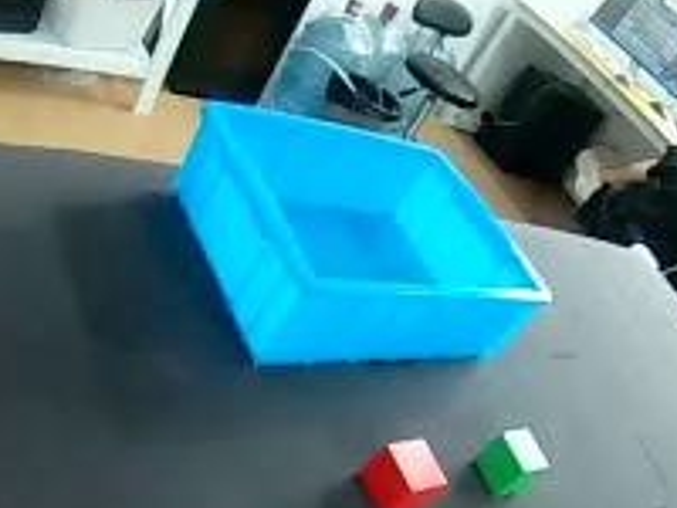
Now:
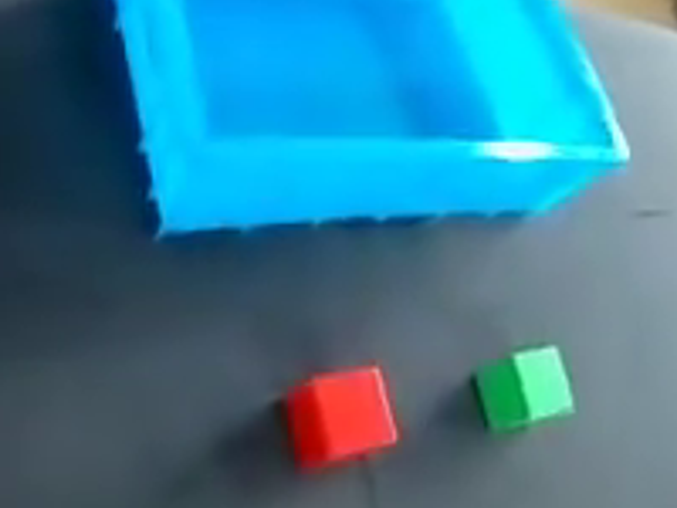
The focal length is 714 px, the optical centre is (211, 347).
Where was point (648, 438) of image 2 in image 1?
[601, 501]
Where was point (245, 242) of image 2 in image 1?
[308, 372]
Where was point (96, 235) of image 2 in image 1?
[209, 363]
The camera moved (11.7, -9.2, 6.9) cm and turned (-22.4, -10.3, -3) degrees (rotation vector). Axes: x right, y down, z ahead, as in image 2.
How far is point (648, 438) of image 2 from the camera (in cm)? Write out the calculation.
Same point in image 1: (601, 501)
Lens distortion: too large to triangulate
Estimated depth ≈ 33.6 cm
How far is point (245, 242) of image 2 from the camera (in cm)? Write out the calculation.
Same point in image 1: (308, 372)
Lens distortion: small
Without the rotation = (308, 372) rotated by (22.4, 10.3, 3) degrees = (463, 85)
Parallax in x = 463 − 245 = 218 px
Pixels from centre = 463 − 211 = 252 px
Depth = (focal length × move right − pixels from centre × move ahead) ÷ parallax = (714 × 11.7 − 252 × 6.9) ÷ 218 = (8353.8 − 1738.8) ÷ 218 = 6615 ÷ 218 = 30.3 cm
